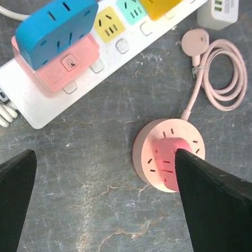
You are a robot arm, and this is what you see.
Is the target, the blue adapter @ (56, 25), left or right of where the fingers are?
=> That's left.
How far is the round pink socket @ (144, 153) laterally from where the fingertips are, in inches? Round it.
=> That's 2in to the right.
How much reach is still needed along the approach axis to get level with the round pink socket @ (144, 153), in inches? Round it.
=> 4in.
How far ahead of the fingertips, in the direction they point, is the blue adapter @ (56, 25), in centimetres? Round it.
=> 7cm from the fingertips.
